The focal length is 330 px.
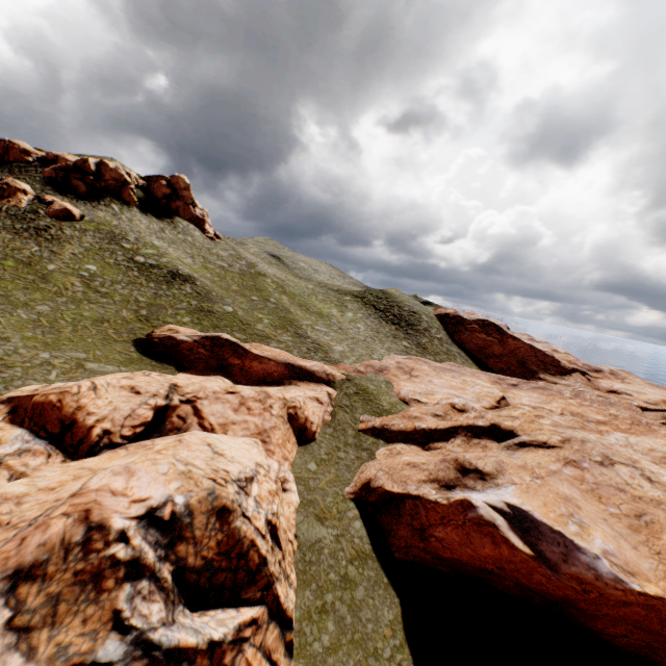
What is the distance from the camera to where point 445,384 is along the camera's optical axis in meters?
38.5

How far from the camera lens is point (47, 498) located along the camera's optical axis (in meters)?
13.3

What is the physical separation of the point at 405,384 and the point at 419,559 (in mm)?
19766

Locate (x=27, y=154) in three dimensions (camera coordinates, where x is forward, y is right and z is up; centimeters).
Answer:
(4859, -4457, 2604)

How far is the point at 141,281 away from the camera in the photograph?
1468 inches

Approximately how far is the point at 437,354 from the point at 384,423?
87.2 ft

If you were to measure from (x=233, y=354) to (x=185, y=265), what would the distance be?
2102 centimetres

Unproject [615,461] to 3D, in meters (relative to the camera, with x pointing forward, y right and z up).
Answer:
(25.70, 21.81, -9.92)

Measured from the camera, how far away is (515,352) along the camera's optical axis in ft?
192

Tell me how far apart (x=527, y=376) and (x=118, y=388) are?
5873 centimetres

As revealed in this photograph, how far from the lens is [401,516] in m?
20.3

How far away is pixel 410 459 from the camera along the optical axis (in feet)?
78.4

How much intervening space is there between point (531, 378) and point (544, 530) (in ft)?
149

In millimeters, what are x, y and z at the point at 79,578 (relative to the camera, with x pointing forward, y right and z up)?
(9711, -7389, -7147)

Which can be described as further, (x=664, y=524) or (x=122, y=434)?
(x=664, y=524)

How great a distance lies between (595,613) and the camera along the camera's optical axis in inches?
654

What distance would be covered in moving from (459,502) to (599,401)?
36846mm

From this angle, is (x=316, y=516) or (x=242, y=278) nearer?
(x=316, y=516)

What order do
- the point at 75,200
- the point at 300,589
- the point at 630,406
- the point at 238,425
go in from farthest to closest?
the point at 75,200 → the point at 630,406 → the point at 238,425 → the point at 300,589

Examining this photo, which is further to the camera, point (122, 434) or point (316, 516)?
point (316, 516)

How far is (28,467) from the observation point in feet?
50.7

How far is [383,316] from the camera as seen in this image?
56969 mm

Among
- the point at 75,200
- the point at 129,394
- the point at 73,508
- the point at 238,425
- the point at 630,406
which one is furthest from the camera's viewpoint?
the point at 75,200
